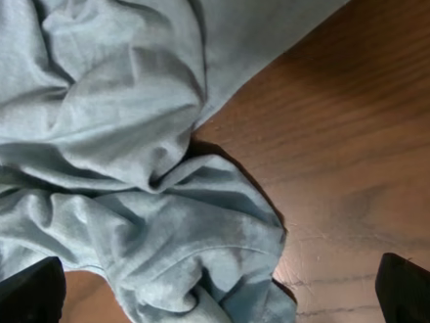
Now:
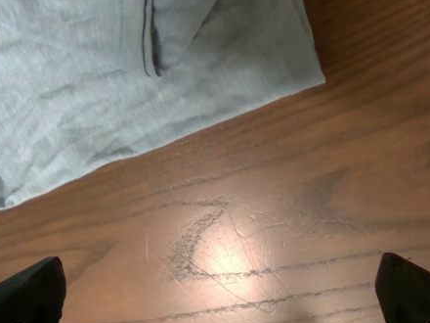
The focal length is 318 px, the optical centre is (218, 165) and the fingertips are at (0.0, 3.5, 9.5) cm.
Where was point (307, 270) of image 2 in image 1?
[340, 285]
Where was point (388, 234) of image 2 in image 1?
[428, 253]
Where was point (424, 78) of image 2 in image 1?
out of view
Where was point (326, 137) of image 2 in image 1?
[366, 152]
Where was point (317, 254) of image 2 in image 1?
[351, 270]
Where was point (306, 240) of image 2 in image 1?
[341, 254]
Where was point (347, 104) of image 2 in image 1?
[389, 119]
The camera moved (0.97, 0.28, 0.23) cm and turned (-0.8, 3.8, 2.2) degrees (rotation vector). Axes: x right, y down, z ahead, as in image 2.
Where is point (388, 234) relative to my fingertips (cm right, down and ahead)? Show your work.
Match in image 1: (428, 253)
Lens distortion: small, but the shift is too small to rely on once the turn is undone
Depth by eye ≈ 18.7 cm
Right of the camera = (x − centre x) × depth / focal length = (388 − 218) × 18.7 / 318 = 10.0 cm
Down from the camera = (y − centre y) × depth / focal length = (234 − 165) × 18.7 / 318 = 4.1 cm
Offset = (right, down, depth) − fingertips = (10.0, 4.1, 18.7) − (0.0, 3.5, 9.5) = (10.0, 0.6, 9.2) cm
Between the fingers? no
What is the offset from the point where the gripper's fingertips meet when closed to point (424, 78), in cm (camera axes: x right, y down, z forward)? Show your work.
Match in image 1: out of view, so can't triangulate
Depth by eye ≈ 16.9 cm
Right of the camera ≈ 11.1 cm
Down from the camera ≈ -4.6 cm
Offset = (right, down, depth) − fingertips = (11.1, -4.6, 16.9) − (0.0, 3.5, 9.5) = (11.1, -8.1, 7.4) cm
Between the fingers? no
